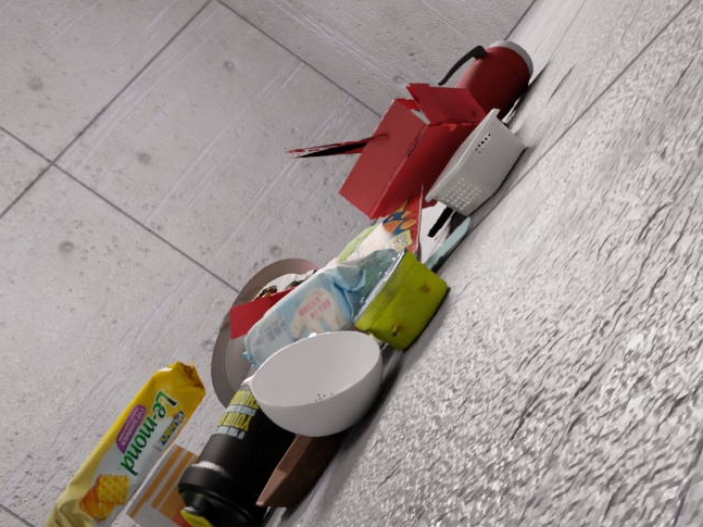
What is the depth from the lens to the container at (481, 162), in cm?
104.8
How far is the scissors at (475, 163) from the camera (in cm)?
129.8
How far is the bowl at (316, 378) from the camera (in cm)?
85.1
